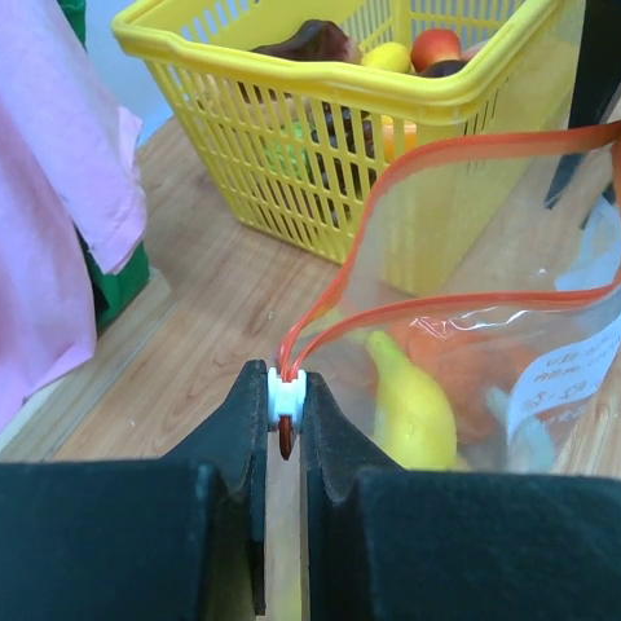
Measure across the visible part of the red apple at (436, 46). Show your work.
Physical span ≈ 6.0 cm
Edge pixels: (412, 55), (458, 39)
Span in the image = √((458 - 412)² + (55 - 39)²) = 49 px
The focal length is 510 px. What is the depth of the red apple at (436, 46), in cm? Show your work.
Distance = focal length × physical span / span in the image = 510 × 6.0 / 49 = 62.4 cm
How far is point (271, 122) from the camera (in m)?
0.396
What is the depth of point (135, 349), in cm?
50.8
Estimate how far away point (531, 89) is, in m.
0.360
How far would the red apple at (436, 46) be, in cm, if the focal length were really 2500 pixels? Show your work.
Distance = focal length × physical span / span in the image = 2500 × 6.0 / 49 = 306.1 cm
